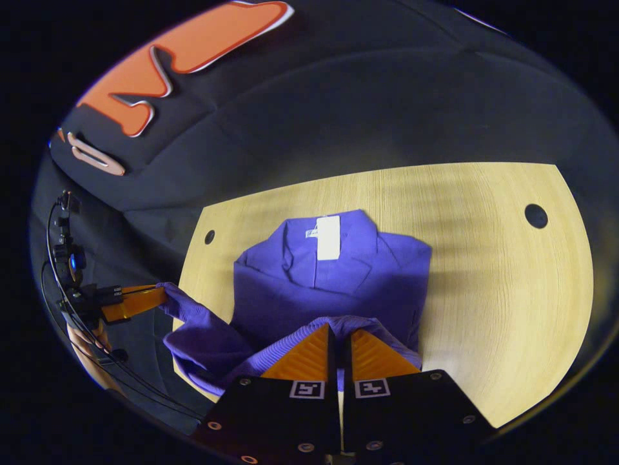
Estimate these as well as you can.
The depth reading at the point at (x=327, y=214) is 44.0 cm.
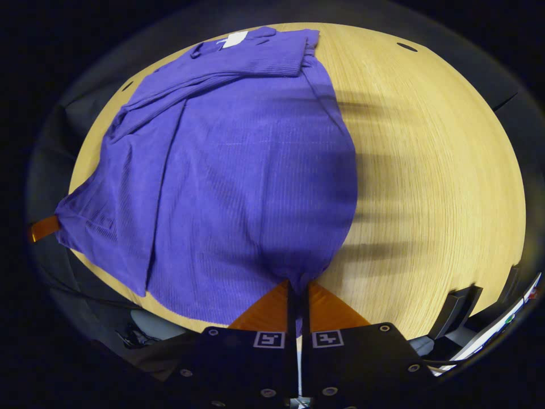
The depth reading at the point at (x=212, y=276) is 14.0 cm.
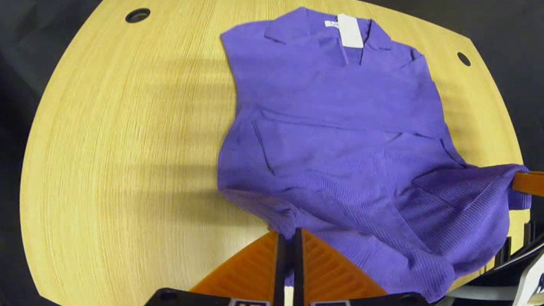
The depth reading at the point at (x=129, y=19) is 40.4 cm.
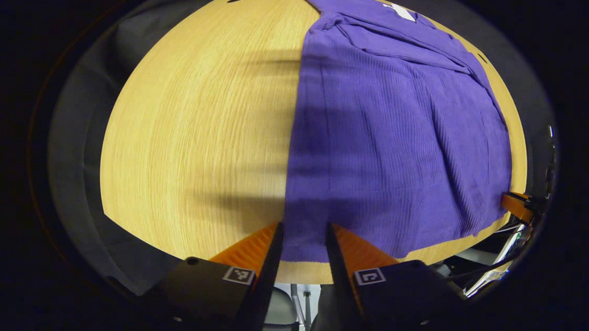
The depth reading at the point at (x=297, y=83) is 15.6 cm.
